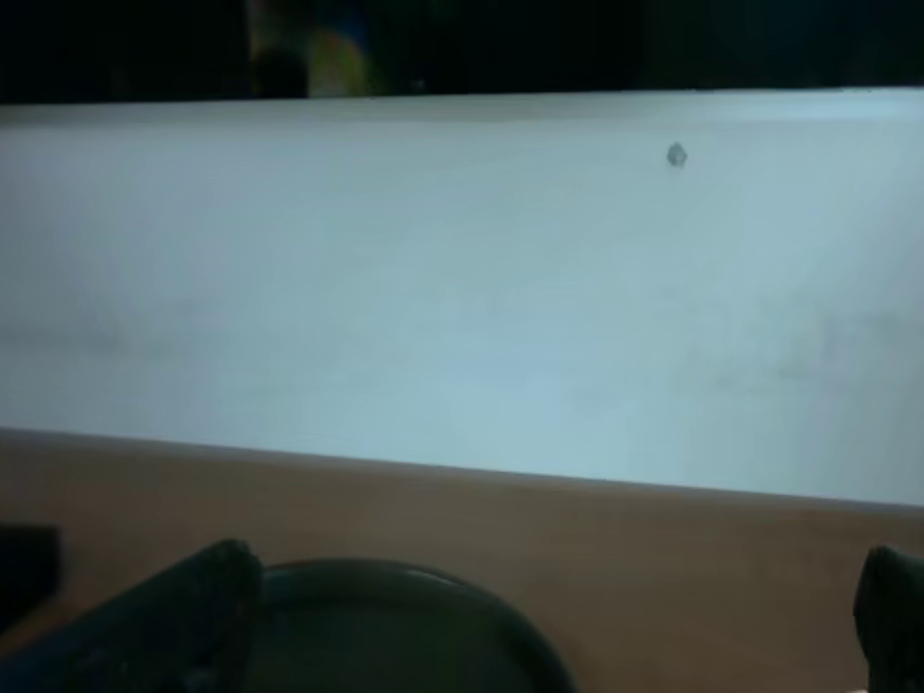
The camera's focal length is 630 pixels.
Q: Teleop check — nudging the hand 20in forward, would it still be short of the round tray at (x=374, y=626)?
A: no
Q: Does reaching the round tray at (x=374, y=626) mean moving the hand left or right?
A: left
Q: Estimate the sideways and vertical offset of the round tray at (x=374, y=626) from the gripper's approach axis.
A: left: 5.3in / down: 12.0in
